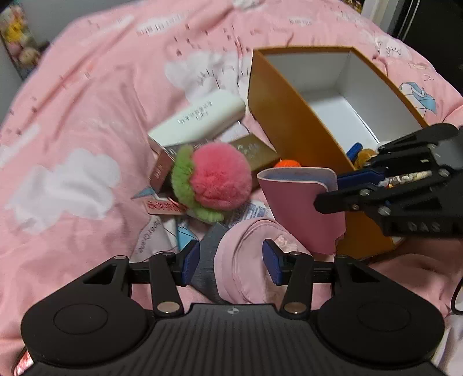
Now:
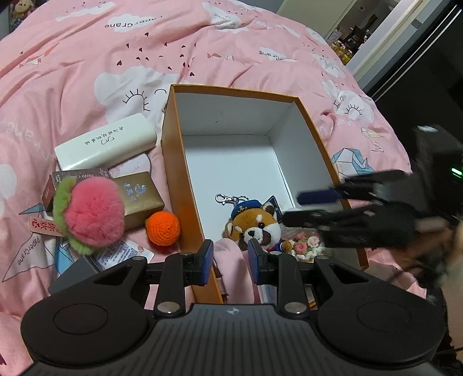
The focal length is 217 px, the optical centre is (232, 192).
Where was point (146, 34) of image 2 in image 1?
[186, 26]
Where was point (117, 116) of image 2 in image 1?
[198, 95]
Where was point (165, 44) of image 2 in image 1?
[206, 32]
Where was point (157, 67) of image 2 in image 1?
[214, 49]
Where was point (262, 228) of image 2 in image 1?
hidden
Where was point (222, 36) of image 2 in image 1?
[251, 15]
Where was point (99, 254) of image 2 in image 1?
[228, 219]
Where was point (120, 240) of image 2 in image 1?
[246, 201]
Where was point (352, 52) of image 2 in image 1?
[360, 3]
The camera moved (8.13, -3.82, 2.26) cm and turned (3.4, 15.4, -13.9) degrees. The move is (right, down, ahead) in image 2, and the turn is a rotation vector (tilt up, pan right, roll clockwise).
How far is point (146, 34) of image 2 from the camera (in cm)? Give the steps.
Match in image 1: (186, 26)
Lens distortion: too large to triangulate
Depth ≈ 38.2 cm
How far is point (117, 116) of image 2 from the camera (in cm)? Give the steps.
Match in image 1: (198, 95)
Lens distortion: too large to triangulate
Depth ≈ 30.6 cm
